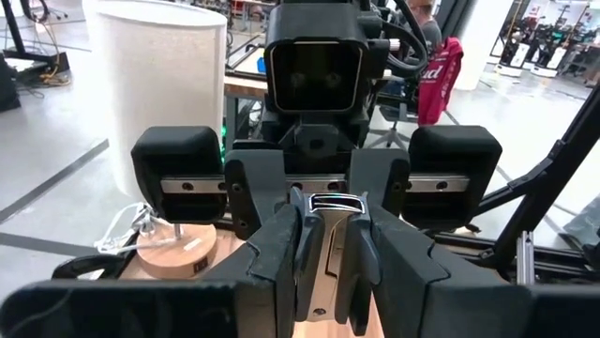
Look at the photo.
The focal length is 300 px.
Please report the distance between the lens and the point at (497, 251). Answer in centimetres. 63.2 centimetres
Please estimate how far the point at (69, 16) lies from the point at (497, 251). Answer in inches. 262.0 inches
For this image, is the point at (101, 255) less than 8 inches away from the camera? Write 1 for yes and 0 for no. 0
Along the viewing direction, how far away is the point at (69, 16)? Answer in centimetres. 496.5 centimetres
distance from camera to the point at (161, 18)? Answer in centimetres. 31.5 centimetres
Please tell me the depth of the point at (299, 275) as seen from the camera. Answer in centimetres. 8.9 centimetres
